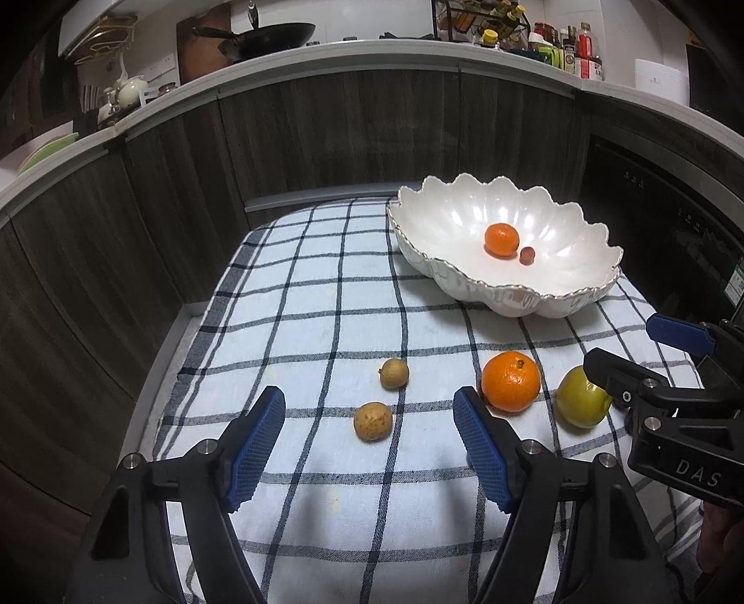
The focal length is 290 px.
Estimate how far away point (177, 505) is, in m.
0.140
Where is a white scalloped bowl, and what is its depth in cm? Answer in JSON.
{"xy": [440, 223], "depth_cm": 37.4}
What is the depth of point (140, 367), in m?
0.671
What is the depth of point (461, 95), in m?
0.513
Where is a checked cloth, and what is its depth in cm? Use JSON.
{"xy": [319, 296], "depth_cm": 30.0}
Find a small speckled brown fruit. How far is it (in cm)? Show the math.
Pixel: (373, 418)
Edges: (353, 421), (392, 421)
Size in the image = 392 - 353 = 39 px
Real size ~ 2.5 cm
Depth = focal length * real size / size in the image = 290 * 2.5 / 39 = 18.6 cm
